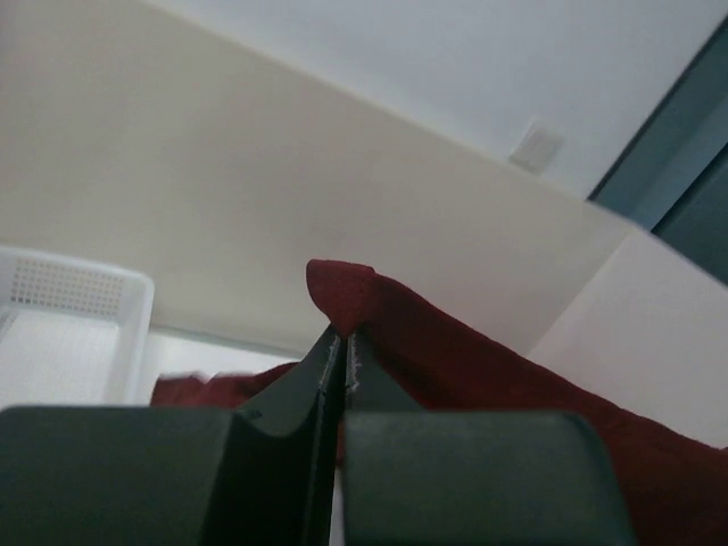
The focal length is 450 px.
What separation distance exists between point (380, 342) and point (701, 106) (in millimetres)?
3238

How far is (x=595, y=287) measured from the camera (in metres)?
1.059

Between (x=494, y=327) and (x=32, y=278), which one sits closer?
(x=32, y=278)

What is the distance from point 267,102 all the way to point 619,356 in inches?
34.46

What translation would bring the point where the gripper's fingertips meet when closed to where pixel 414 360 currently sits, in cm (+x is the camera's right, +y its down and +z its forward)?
(2.3, 1.1, 0.1)

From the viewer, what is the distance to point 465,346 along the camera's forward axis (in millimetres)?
150

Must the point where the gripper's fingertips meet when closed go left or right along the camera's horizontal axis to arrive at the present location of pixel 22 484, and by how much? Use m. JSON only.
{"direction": "left", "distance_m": 0.018}

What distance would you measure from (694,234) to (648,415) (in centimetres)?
201.1

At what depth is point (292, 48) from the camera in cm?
68.6

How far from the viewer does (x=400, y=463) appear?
0.031m

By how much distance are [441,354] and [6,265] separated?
0.808m

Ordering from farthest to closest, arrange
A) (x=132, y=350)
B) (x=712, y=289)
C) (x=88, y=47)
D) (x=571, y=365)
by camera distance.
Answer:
(x=571, y=365)
(x=712, y=289)
(x=132, y=350)
(x=88, y=47)

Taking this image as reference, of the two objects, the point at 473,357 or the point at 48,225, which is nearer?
the point at 473,357

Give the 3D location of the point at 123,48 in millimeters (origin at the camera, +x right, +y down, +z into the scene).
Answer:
(-323, -307, 594)

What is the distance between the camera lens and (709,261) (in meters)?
2.300

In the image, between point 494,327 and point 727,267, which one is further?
point 727,267

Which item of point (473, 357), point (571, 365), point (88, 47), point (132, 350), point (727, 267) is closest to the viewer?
point (473, 357)

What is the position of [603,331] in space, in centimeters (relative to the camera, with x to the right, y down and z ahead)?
(54.7, 12.5, 101.4)

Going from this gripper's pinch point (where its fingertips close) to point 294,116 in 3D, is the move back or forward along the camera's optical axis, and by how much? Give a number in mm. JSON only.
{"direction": "forward", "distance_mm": 547}

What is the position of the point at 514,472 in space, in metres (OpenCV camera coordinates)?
(0.011, 0.014, 0.031)

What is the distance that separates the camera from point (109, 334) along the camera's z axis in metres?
0.791

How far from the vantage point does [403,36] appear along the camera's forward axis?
71.4 centimetres

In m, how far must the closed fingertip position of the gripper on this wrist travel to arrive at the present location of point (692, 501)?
0.150

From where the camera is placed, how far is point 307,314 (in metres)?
0.954

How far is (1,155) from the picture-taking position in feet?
2.106

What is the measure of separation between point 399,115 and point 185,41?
336mm

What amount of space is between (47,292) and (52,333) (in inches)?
2.84
